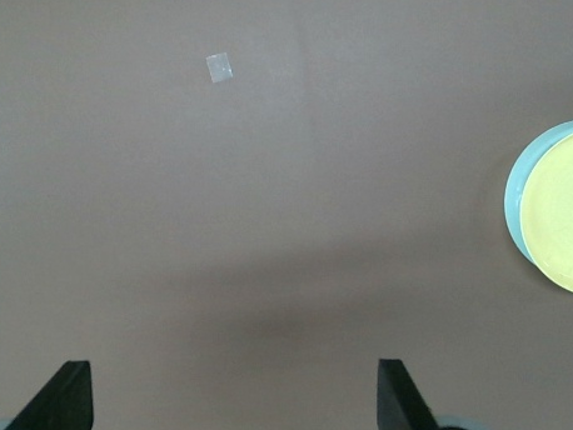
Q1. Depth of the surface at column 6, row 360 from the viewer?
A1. Approximately 59.2 centimetres.

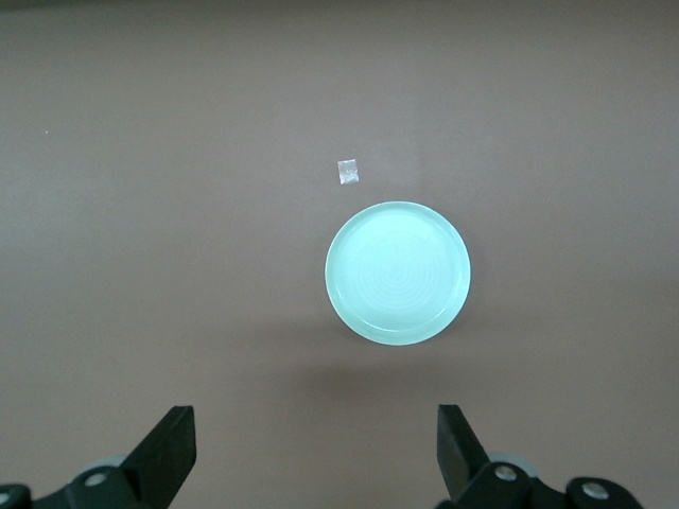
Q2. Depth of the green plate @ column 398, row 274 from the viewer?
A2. Approximately 53.1 centimetres.

